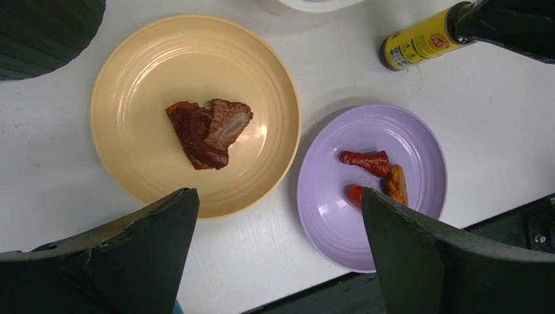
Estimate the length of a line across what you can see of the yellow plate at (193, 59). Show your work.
Actual size: about 19.8 cm
Edge pixels: (94, 88), (298, 140)
Apparent size = sqrt((298 - 94)^2 + (140 - 88)^2) = 211 px
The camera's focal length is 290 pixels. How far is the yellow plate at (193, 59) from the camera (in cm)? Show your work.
Distance from the camera = focal length * actual size / apparent size = 290 * 19.8 / 211 = 27.2 cm
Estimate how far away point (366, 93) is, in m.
0.35
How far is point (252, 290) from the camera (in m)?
0.33
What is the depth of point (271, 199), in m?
0.33
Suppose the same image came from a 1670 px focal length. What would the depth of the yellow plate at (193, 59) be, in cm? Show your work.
Distance from the camera = focal length * actual size / apparent size = 1670 * 19.8 / 211 = 156.7 cm
